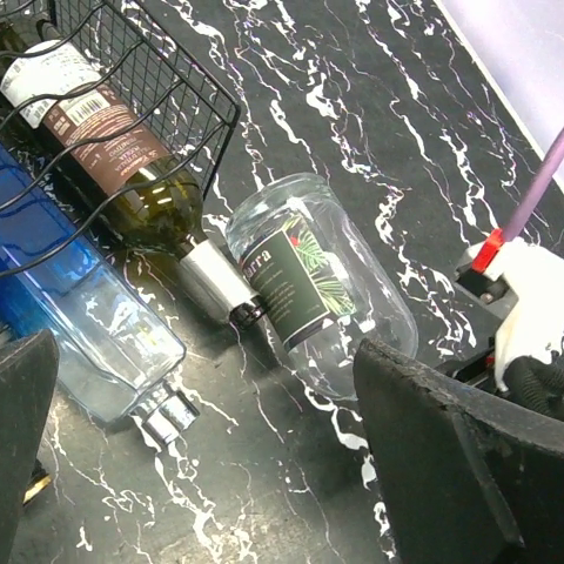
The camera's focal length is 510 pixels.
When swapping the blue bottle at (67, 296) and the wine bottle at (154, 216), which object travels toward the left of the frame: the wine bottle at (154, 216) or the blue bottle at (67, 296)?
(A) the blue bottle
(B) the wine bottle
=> (B)
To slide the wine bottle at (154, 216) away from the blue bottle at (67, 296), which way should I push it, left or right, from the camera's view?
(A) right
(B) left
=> (A)
